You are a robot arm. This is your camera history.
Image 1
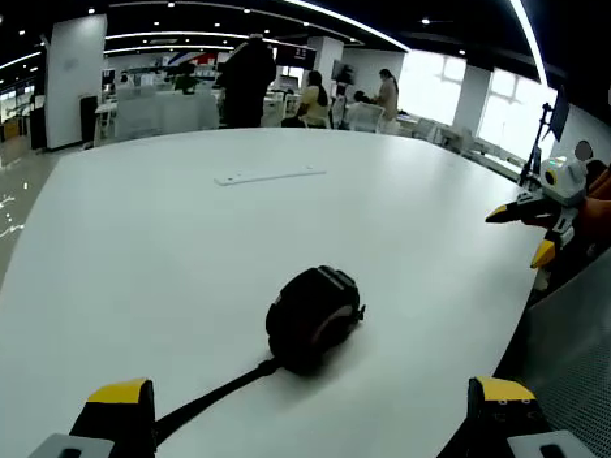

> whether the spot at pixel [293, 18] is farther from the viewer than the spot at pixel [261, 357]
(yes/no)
yes
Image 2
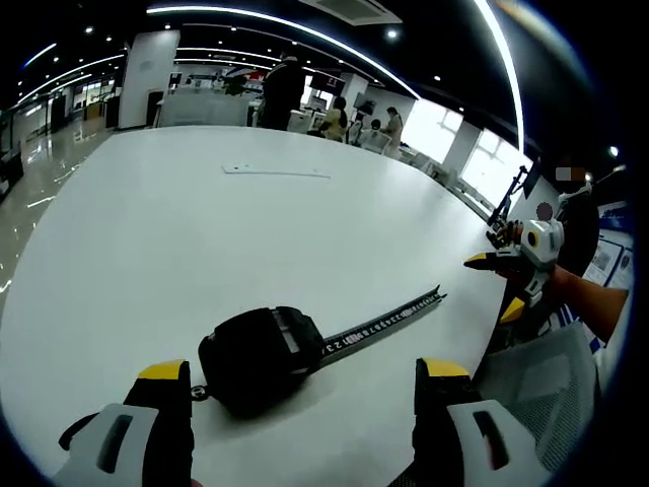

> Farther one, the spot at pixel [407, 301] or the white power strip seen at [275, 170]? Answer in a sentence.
The white power strip seen at [275, 170] is further away.
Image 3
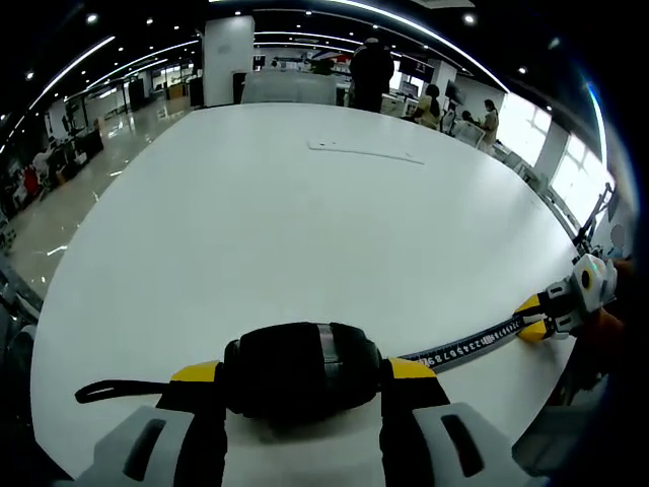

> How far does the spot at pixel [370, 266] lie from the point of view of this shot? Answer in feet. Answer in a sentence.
The depth is 0.7 ft.
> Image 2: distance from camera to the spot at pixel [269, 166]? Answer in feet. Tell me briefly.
About 1.7 ft from the camera.
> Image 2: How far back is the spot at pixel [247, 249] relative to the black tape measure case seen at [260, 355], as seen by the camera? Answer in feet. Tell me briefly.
Approximately 0.6 ft.
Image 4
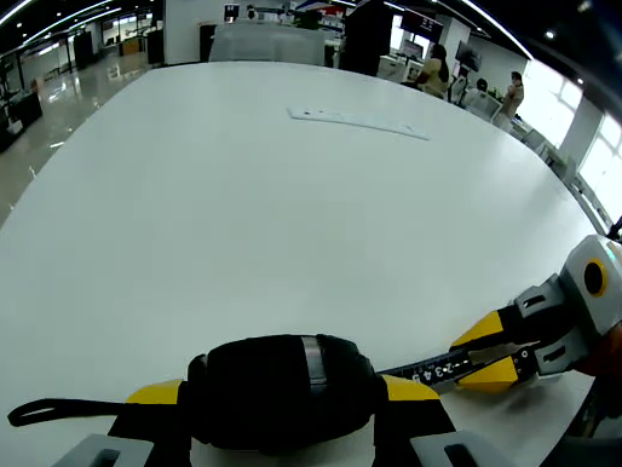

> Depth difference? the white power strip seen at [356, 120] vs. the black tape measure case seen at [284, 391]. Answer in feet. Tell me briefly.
About 1.3 ft.
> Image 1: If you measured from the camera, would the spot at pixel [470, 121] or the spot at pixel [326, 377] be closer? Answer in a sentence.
Pretty sure it's the spot at pixel [326, 377].
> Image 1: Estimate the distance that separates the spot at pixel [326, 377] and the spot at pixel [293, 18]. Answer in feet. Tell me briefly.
About 22.0 ft apart.
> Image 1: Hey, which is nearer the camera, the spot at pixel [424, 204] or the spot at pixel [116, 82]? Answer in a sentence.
The spot at pixel [424, 204] is closer to the camera.
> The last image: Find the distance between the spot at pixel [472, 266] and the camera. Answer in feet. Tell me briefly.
Depth: 0.8 ft.
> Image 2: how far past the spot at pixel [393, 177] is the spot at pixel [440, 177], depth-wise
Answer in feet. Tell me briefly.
Roughly 9.3 ft.
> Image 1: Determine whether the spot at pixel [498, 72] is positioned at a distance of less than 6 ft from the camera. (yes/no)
no
